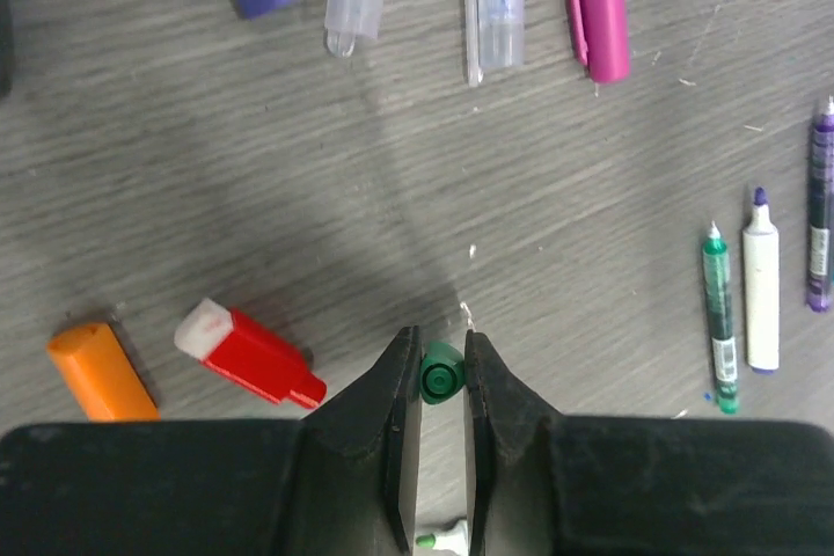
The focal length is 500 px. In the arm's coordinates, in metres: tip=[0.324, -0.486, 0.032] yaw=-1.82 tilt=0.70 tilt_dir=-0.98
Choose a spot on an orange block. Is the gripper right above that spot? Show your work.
Orange block: at (85, 350)
Spot straight below the gripper: (426, 329)
Error right in the image ≈ -0.085 m
Error up in the image ≈ 0.019 m (measured parallel to the ground, though from here the point appears below the landing spot)
Image right, in the arm's axes = (cos(yaw), sin(yaw)) = (cos(-1.82), sin(-1.82)) = (-0.247, -0.969)
Image up, in the arm's axes = (-sin(yaw), cos(yaw)) = (0.969, -0.247)
Move = error right × image right + error up × image up = -0.085 × (-0.247, -0.969) + 0.019 × (0.969, -0.247) = (0.039, 0.078) m
Goal = tip + move = (0.324, -0.486) + (0.039, 0.078) = (0.363, -0.408) m
Distance to move = √(0.039² + 0.078²) = 0.087 m
Lined up (within 0.02 m)? 0.087 ≥ 0.02, so no
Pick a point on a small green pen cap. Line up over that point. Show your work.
Small green pen cap: at (443, 365)
Spot straight below the gripper: (426, 329)
Error right in the image ≈ -0.009 m (measured parallel to the ground, though from here the point appears right of the landing spot)
Error up in the image ≈ 0.005 m (measured parallel to the ground, though from here the point appears below the landing spot)
Image right, in the arm's axes = (cos(yaw), sin(yaw)) = (cos(-1.82), sin(-1.82)) = (-0.247, -0.969)
Image up, in the arm's axes = (-sin(yaw), cos(yaw)) = (0.969, -0.247)
Move = error right × image right + error up × image up = -0.009 × (-0.247, -0.969) + 0.005 × (0.969, -0.247) = (0.007, 0.007) m
Goal = tip + move = (0.324, -0.486) + (0.007, 0.007) = (0.331, -0.479) m
Distance to move = √(0.007² + 0.007²) = 0.010 m
Lined up before moving (within 0.02 m)? 0.010 < 0.02, so yes
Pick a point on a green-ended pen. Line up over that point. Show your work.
Green-ended pen: at (716, 248)
Spot straight below the gripper: (426, 329)
Error right in the image ≈ 0.129 m
Error up in the image ≈ 0.010 m
Image right, in the arm's axes = (cos(yaw), sin(yaw)) = (cos(-1.82), sin(-1.82)) = (-0.247, -0.969)
Image up, in the arm's axes = (-sin(yaw), cos(yaw)) = (0.969, -0.247)
Move = error right × image right + error up × image up = 0.129 × (-0.247, -0.969) + 0.010 × (0.969, -0.247) = (-0.022, -0.127) m
Goal = tip + move = (0.324, -0.486) + (-0.022, -0.127) = (0.302, -0.613) m
Distance to move = √((-0.022)² + (-0.127)²) = 0.129 m
Lined up before moving (within 0.02 m)? 0.129 ≥ 0.02, so no
